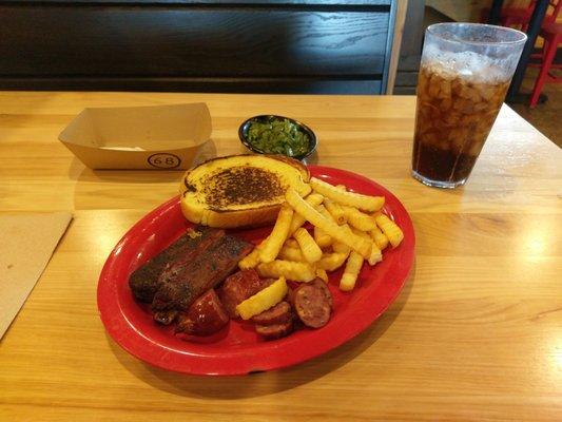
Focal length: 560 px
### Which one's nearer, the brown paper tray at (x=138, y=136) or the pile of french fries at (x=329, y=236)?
pile of french fries

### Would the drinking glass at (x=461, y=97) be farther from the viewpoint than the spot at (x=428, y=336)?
yes

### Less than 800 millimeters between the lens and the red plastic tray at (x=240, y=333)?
yes

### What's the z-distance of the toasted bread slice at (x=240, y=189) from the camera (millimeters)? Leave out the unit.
550

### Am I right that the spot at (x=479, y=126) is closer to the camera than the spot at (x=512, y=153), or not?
yes

